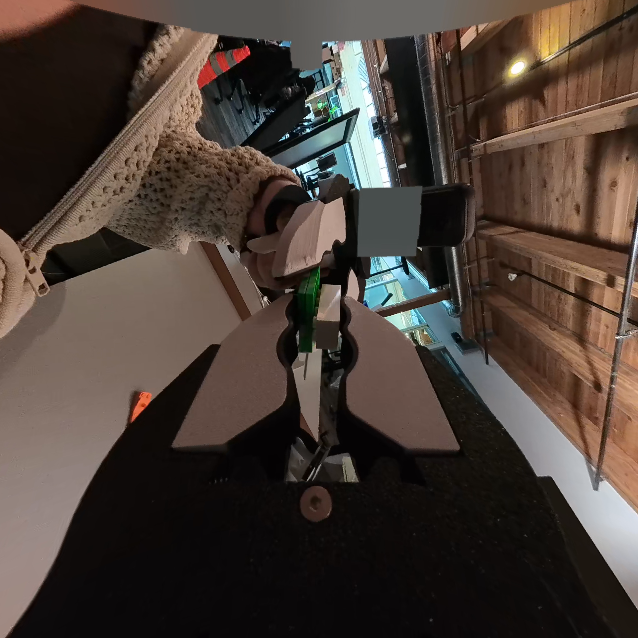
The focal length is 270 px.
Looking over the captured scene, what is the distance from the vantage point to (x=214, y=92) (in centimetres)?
307.3

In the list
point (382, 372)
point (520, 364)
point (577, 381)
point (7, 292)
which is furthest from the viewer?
point (520, 364)

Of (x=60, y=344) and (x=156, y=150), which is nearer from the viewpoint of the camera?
(x=156, y=150)

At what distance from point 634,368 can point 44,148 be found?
4.379 metres

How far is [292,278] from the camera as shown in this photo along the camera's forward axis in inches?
8.45

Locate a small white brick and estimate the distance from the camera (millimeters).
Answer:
[328,321], 112 millimeters

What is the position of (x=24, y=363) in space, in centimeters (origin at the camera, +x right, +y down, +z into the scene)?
(-28.0, 4.3, 25.5)

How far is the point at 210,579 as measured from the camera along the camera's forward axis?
0.134 feet

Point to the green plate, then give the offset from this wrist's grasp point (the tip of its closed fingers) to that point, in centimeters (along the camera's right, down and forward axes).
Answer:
[305,321], offset (-0.6, 1.1, -2.0)

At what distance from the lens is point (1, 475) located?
220mm

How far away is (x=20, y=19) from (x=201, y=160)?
123mm

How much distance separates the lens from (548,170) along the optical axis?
3.107 metres

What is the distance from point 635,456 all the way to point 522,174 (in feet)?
11.991

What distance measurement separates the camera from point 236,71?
292.2 centimetres

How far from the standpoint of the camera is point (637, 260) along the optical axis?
1.905m

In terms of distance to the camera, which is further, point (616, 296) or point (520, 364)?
point (520, 364)

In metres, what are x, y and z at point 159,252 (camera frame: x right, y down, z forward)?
(-0.285, -0.119, 0.479)

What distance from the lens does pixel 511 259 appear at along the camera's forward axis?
14.192ft

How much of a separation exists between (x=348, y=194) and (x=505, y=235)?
4.666 m
